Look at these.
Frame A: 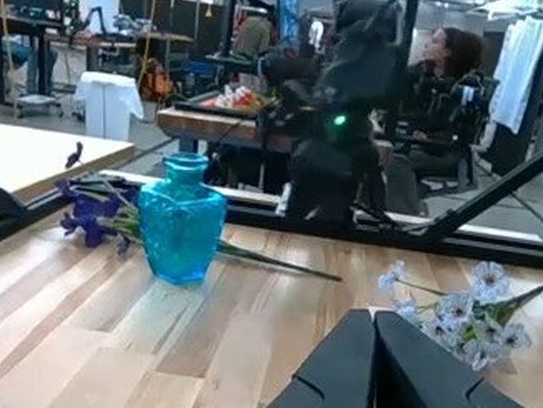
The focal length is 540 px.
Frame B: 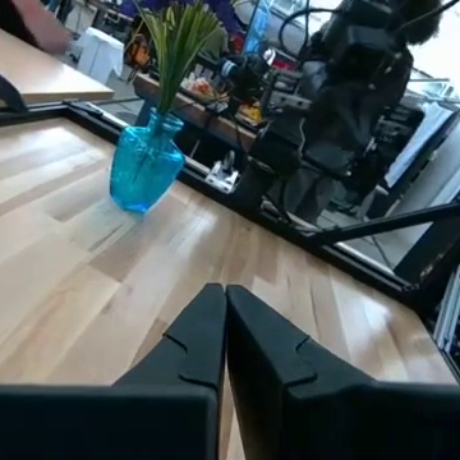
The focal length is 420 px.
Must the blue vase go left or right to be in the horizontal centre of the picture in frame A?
right
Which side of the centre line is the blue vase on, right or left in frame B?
left
